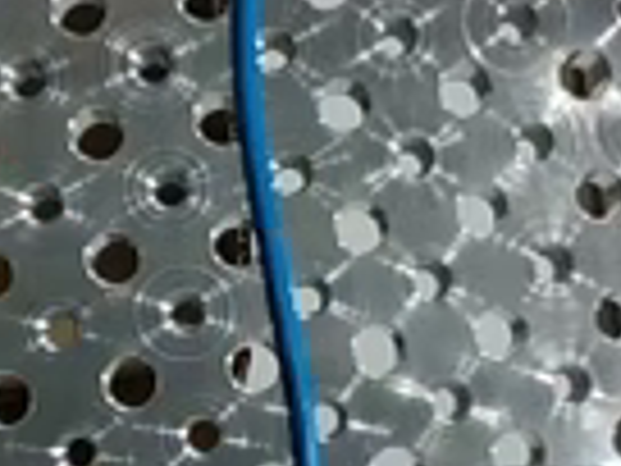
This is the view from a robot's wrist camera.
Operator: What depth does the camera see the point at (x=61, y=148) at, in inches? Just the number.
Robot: 8.7
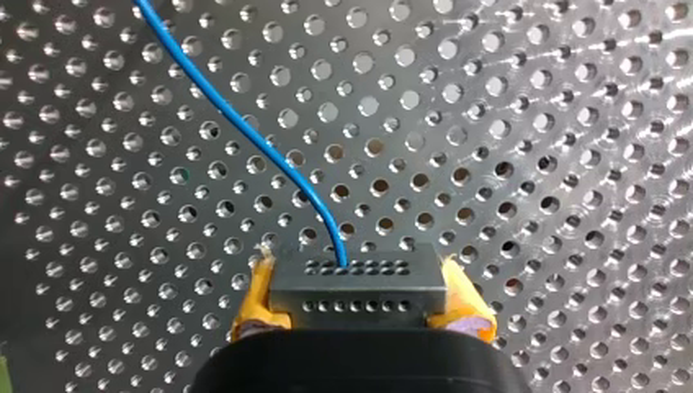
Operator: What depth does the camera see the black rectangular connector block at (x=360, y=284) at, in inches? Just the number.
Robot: 4.9
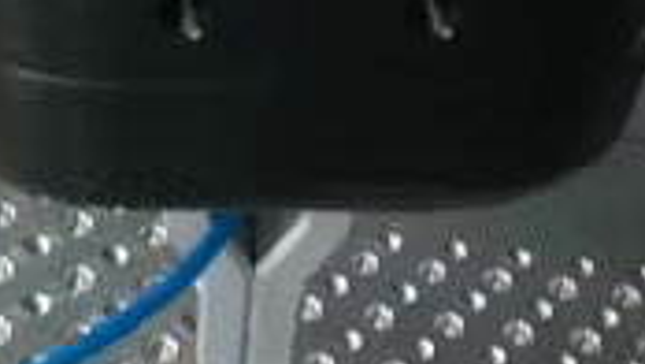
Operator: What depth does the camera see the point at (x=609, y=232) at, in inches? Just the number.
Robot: 14.2
